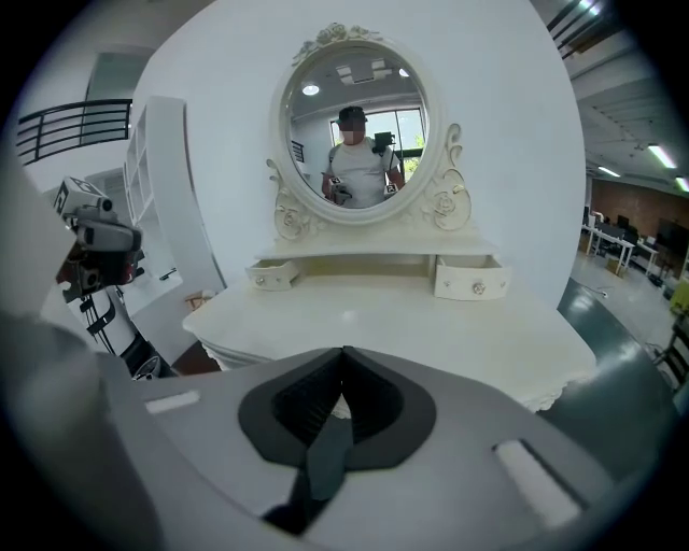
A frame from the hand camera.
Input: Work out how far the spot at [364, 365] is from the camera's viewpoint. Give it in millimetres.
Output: Estimated at 85 mm.
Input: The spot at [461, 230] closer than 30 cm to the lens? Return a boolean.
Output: false
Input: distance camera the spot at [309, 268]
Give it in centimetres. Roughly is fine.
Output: 56 cm or so.
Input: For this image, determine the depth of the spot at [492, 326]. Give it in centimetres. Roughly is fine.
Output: 23 cm or so.
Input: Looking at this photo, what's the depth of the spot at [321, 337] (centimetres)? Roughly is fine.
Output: The camera is 29 cm from the spot at [321, 337].
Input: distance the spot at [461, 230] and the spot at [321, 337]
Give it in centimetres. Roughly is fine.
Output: roughly 49 cm
